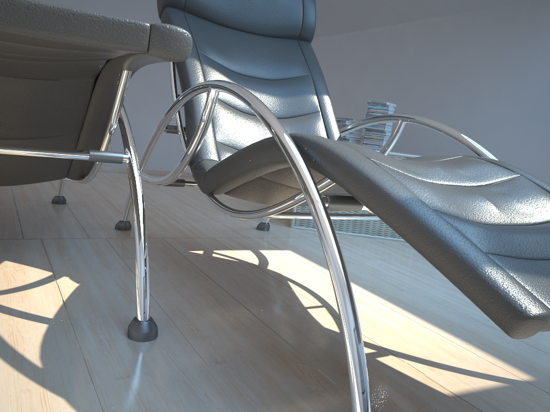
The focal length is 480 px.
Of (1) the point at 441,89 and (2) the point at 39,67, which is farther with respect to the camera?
(1) the point at 441,89

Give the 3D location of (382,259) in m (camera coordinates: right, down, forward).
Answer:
(0.52, 0.26, 2.32)

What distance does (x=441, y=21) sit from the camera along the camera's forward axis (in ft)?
11.2

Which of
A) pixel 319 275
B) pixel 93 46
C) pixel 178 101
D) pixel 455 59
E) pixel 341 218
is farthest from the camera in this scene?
pixel 455 59

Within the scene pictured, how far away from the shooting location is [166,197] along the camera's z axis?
3280 millimetres

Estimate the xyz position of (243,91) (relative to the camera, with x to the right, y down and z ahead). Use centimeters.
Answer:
(-8, -29, 120)

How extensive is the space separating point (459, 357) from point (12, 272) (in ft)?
4.51

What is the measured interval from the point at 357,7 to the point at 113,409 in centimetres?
374

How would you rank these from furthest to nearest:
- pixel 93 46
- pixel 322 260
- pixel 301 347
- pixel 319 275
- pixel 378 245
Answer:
pixel 378 245, pixel 322 260, pixel 319 275, pixel 301 347, pixel 93 46

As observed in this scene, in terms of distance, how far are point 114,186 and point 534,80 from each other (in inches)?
112

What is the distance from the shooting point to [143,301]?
119cm

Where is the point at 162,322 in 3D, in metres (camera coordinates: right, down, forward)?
(-0.31, 0.32, 1.29)

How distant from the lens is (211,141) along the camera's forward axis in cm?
165

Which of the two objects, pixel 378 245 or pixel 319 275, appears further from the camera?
pixel 378 245

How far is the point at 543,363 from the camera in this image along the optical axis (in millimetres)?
1344

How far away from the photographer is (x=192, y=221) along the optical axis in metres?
2.61

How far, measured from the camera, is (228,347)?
120 cm

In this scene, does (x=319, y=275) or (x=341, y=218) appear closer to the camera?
(x=341, y=218)

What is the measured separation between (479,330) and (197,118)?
118 centimetres

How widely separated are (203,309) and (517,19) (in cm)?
271

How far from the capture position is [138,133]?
14.1 feet

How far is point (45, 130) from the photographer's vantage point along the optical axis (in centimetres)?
139

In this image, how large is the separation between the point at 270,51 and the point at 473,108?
5.68ft
